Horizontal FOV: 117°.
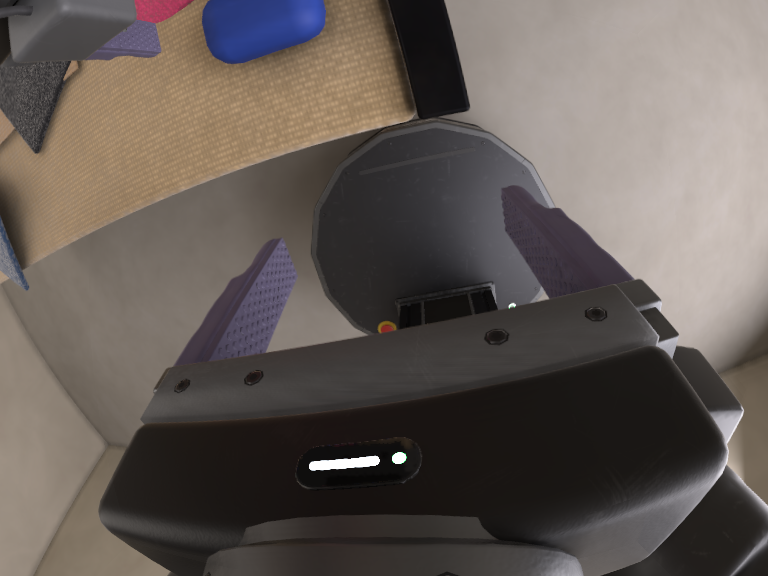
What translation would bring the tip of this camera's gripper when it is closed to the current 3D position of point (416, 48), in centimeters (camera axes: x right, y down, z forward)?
(1.8, -14.2, 4.4)

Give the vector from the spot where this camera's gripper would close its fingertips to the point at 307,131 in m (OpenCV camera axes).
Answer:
(-0.066, -0.099, 0.096)

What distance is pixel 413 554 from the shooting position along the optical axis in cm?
3.2

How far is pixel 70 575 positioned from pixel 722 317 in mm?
3364

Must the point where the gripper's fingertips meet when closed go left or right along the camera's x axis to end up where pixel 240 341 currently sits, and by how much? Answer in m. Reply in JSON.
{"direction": "left", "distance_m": 0.056}

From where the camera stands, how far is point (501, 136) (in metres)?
0.937

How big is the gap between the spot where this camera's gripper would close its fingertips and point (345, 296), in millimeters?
749

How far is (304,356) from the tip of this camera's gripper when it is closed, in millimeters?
116

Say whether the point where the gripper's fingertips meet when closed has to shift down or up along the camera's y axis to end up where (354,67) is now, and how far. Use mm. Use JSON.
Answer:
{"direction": "up", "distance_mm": 142}

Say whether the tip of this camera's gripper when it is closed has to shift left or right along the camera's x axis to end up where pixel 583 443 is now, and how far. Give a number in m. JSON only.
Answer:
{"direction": "right", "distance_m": 0.022}

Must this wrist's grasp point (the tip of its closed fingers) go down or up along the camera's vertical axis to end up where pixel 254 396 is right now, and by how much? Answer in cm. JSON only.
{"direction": "down", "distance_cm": 4.9}

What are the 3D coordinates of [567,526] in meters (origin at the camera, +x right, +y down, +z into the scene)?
(0.023, 0.030, 0.036)

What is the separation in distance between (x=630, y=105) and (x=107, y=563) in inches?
111.34

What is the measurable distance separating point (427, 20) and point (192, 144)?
0.726 feet

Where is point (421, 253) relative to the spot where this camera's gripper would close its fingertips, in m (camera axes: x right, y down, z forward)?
(0.081, -0.052, 0.671)

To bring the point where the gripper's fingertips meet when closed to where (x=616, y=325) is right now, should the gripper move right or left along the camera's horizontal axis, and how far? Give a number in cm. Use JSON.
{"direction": "right", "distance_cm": 3.8}

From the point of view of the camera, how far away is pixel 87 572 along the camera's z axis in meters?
1.064

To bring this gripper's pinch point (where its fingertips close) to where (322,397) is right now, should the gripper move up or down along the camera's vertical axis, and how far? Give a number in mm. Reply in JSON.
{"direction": "down", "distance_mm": 47}

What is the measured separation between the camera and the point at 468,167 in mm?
751

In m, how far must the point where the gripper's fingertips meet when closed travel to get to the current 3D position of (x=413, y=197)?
0.634
